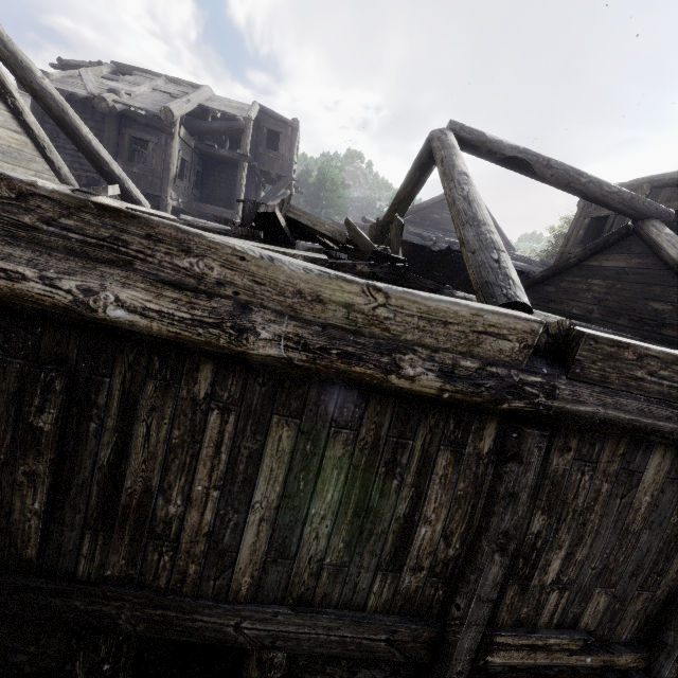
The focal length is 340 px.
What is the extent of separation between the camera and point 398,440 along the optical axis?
280 cm

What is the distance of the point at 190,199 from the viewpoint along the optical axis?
56.0 feet

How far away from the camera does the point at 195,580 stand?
2.82 m

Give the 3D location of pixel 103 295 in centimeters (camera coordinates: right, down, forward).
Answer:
(-154, -29, 221)

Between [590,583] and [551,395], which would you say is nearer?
[551,395]

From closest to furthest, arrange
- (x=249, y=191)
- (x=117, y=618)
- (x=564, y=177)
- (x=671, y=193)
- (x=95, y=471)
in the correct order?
(x=95, y=471) < (x=117, y=618) < (x=564, y=177) < (x=671, y=193) < (x=249, y=191)

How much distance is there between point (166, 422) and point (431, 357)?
207 centimetres

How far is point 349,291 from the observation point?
248 centimetres

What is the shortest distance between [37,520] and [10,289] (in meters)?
1.72

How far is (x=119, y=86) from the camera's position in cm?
1459

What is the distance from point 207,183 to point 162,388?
19348 mm

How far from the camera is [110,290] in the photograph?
7.29ft

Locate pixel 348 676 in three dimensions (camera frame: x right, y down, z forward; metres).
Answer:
(0.08, 3.17, 3.18)

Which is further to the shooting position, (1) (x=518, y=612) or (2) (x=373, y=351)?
(1) (x=518, y=612)

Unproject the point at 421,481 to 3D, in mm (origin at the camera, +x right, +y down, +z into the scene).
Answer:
(697, 1210, 2879)

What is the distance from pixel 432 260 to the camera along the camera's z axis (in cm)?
1016

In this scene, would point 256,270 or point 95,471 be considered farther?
point 95,471

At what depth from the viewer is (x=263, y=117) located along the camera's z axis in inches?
720

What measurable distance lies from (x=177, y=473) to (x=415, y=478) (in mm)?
1930

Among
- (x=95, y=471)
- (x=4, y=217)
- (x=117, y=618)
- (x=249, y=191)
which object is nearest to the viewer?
(x=4, y=217)

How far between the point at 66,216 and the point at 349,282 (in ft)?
6.20

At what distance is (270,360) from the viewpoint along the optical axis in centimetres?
247

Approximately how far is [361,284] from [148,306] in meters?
1.47
